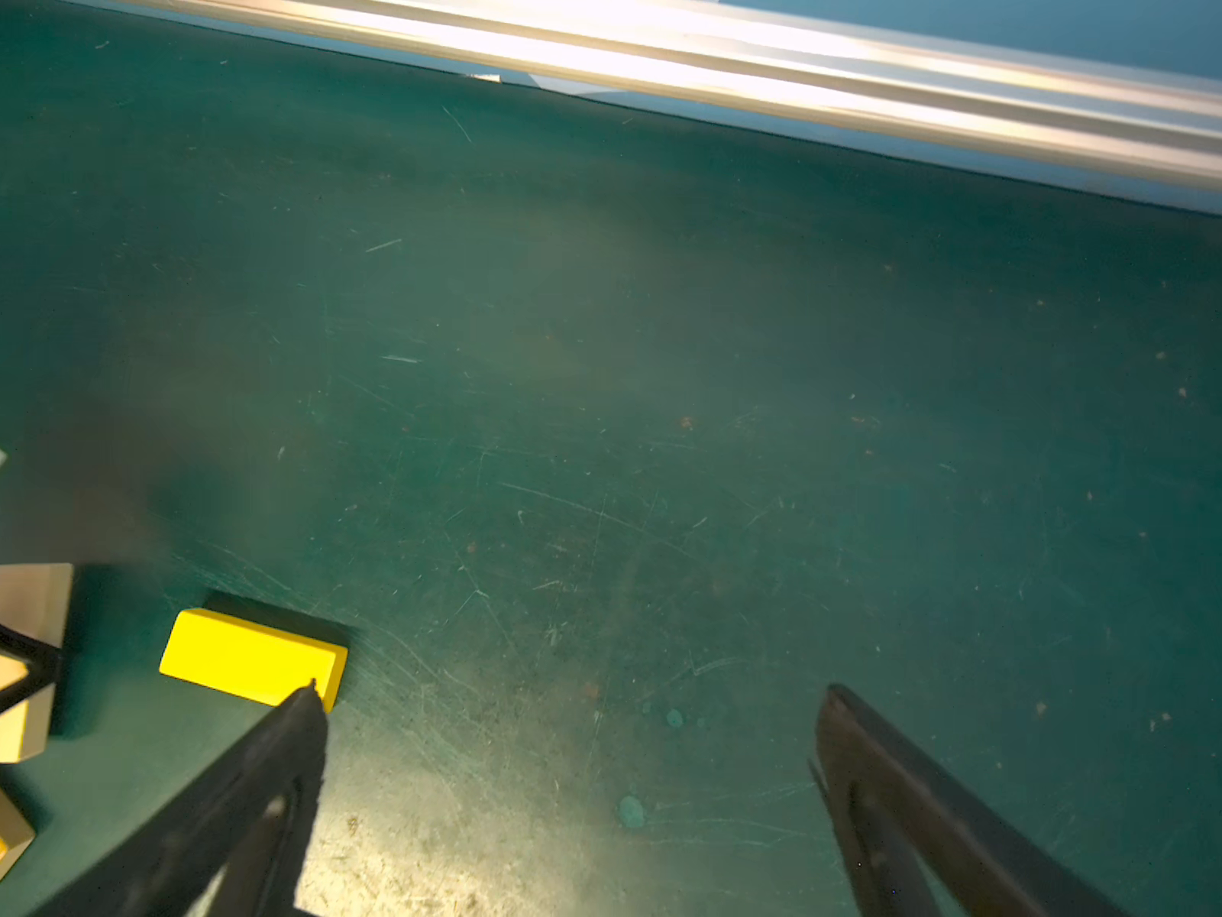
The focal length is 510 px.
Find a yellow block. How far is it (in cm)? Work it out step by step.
Position in the image: (228, 654)
Endpoints: (169, 638), (338, 684)
Size in pixels = √((338 - 169)² + (684 - 638)²) = 175 px
True size ≈ 9.4 cm
Depth = focal length × true size / size in pixels = 510 × 9.4 / 175 = 27.4 cm
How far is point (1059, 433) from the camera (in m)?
0.294
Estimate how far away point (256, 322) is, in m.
0.332
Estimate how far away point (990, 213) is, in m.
0.327
